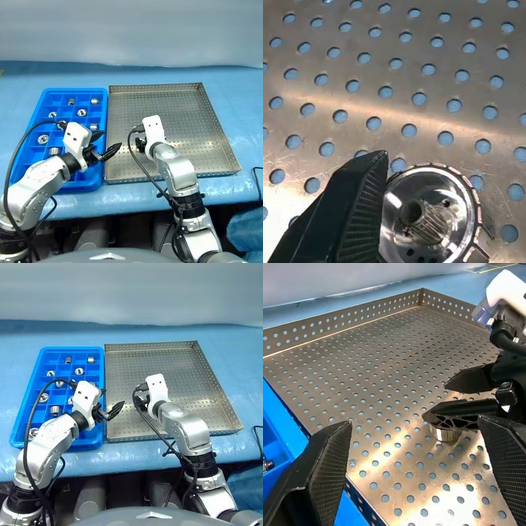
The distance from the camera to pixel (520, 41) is 16.6 centimetres.
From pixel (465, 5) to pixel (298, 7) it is 9.6 centimetres.
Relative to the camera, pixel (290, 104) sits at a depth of 17.1 centimetres.
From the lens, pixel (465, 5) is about 18.0 centimetres away.
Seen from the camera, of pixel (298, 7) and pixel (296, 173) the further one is pixel (298, 7).
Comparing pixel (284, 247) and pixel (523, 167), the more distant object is pixel (523, 167).
